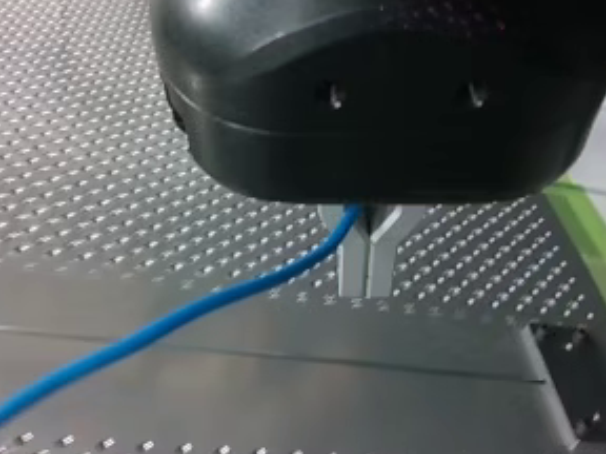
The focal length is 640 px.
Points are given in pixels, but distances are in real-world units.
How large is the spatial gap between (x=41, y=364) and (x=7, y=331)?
3.3cm

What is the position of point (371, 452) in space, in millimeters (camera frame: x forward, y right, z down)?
(358, 39, 128)

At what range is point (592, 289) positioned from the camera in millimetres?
524

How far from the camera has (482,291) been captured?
0.493 metres

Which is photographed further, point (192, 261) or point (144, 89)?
point (144, 89)

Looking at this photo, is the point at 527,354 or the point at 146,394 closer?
the point at 146,394

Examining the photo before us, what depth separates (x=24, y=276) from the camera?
0.410 m

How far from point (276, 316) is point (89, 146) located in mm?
229

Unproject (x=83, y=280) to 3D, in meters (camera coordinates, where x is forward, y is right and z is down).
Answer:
(0.417, -0.142, 0.035)

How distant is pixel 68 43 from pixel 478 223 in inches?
17.61

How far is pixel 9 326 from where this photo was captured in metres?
0.376

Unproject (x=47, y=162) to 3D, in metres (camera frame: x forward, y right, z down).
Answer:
(0.506, -0.199, -0.050)

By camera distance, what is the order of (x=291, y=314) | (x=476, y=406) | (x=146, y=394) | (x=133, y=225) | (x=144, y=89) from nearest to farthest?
(x=146, y=394) → (x=476, y=406) → (x=291, y=314) → (x=133, y=225) → (x=144, y=89)

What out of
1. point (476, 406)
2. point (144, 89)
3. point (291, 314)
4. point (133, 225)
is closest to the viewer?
point (476, 406)

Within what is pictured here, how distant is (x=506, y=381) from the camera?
42.2cm

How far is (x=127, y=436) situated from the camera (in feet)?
1.105

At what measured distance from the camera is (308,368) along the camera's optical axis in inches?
15.62

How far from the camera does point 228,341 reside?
401 millimetres

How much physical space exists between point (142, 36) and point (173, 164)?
9.61 inches

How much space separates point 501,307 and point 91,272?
0.298 metres

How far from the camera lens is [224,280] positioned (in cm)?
44.3

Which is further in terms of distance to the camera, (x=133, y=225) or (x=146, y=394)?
(x=133, y=225)

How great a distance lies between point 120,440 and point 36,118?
32.3 cm
